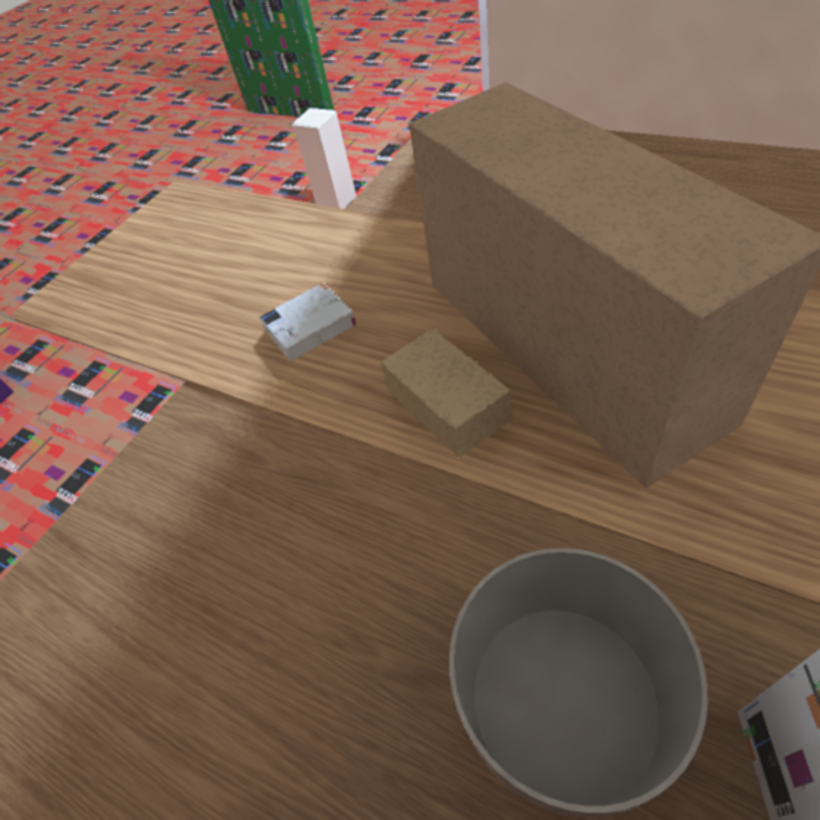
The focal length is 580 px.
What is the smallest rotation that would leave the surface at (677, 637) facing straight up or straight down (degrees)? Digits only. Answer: 89
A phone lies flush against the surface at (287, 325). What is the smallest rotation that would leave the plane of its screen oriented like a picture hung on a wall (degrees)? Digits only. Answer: 90
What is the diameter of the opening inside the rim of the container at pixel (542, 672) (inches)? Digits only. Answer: 3.2
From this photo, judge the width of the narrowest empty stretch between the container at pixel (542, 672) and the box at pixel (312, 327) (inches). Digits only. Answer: 8.6
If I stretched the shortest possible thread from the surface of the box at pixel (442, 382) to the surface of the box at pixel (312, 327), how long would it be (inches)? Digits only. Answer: 2.6
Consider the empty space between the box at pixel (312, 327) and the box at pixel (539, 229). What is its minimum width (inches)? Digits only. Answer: 2.5
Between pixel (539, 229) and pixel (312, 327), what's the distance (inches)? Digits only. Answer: 7.0
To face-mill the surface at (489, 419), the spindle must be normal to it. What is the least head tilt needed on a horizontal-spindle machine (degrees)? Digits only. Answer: 0
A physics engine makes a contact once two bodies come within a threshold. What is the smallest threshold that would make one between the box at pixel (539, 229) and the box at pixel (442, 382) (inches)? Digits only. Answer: 1.1
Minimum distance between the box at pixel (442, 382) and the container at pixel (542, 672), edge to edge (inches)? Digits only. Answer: 3.5
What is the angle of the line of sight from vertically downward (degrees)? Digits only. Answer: 40
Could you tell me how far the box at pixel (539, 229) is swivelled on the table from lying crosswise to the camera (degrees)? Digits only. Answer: 60
